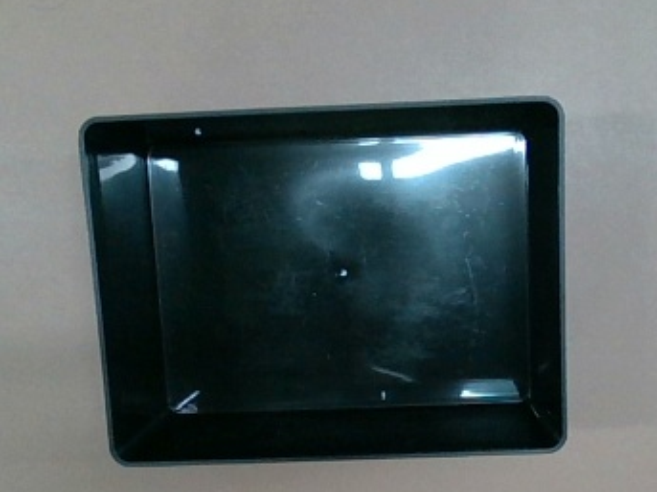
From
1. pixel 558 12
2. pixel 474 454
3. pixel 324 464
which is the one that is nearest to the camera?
pixel 474 454

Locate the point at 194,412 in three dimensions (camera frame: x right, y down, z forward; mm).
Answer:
(-113, 141, 629)

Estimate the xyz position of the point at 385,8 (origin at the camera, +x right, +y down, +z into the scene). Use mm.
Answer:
(46, -183, 592)

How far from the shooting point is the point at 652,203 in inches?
22.58

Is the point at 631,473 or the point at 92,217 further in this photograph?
the point at 631,473

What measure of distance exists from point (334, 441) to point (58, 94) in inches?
13.92

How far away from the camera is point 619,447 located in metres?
0.585

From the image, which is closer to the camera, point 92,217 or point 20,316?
point 92,217

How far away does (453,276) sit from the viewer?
596mm

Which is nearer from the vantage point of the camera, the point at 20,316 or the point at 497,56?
the point at 497,56

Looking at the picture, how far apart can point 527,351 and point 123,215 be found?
0.333 meters

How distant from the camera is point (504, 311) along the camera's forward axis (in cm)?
59.2

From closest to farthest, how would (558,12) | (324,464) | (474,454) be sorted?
(474,454), (558,12), (324,464)

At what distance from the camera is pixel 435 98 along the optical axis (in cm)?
59.1

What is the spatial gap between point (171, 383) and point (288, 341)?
106mm

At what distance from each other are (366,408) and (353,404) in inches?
0.46

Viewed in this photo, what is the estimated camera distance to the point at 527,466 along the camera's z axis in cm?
59.6

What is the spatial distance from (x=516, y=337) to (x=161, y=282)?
29.5cm

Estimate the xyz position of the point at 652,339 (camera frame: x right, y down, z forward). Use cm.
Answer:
(26.4, 7.6, 57.8)

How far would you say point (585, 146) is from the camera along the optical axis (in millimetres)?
579

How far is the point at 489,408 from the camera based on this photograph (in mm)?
584

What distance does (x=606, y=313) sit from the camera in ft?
1.911

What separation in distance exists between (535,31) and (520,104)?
118 mm
